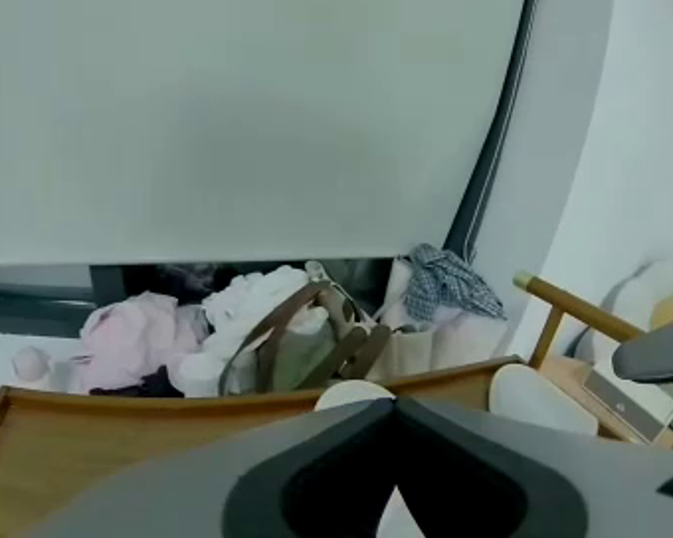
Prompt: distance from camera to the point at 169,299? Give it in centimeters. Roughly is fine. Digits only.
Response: 67

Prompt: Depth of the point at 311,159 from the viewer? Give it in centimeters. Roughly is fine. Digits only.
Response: 60

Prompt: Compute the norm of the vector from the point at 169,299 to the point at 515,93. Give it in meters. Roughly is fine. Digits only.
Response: 1.00

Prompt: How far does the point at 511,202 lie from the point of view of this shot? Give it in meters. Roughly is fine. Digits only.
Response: 0.66

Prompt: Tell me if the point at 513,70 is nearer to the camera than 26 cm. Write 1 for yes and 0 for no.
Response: 0

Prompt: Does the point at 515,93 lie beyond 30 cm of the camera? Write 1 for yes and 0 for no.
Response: 1

